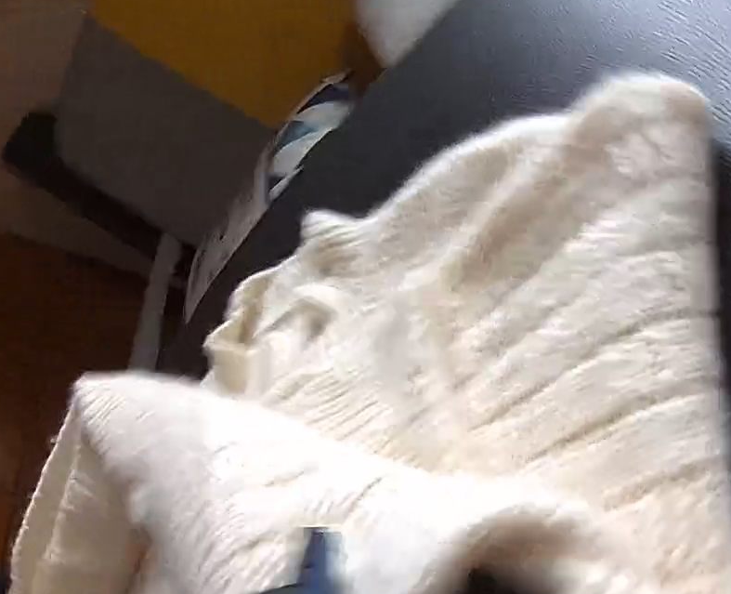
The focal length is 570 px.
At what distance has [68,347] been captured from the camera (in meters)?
1.431

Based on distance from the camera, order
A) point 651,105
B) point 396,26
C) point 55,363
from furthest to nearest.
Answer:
point 55,363 > point 396,26 > point 651,105

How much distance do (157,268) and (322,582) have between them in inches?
46.26

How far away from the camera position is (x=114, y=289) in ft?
5.285

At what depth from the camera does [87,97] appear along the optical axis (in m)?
1.004

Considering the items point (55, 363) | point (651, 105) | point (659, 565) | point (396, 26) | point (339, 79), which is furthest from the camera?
point (55, 363)

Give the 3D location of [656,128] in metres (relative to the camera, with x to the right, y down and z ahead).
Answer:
(0.069, -0.044, 0.122)

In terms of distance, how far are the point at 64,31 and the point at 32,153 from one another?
30.2cm

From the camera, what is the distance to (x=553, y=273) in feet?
0.435

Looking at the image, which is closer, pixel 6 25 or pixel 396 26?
pixel 396 26

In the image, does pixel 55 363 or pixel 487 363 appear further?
pixel 55 363

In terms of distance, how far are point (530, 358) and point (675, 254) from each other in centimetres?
4.2

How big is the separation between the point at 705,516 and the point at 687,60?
12.6cm

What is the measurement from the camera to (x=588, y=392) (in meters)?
0.110

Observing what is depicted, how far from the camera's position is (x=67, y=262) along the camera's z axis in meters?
1.561

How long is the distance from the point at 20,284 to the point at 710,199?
5.577 ft

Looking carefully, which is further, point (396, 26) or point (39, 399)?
point (39, 399)

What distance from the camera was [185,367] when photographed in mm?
512

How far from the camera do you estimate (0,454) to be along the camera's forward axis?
117.8 cm

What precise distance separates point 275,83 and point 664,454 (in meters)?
0.939

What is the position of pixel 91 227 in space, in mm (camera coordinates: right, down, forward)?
(-800, -228, 1533)

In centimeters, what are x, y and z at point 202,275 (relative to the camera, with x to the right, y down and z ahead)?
(-28.6, -4.3, 97.5)

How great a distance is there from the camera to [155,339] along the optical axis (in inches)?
40.91
